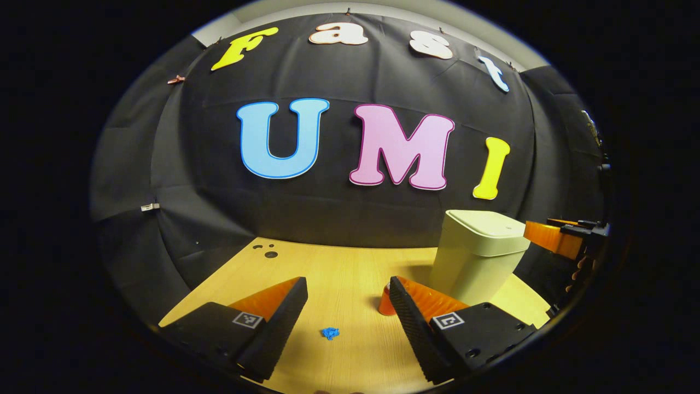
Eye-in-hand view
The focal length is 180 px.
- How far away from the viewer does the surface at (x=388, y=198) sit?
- Roughly 599mm from the viewpoint.
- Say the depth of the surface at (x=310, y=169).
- Looks like 557mm.
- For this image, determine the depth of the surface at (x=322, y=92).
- I'd say 481mm.
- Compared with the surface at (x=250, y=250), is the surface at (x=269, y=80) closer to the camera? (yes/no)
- yes
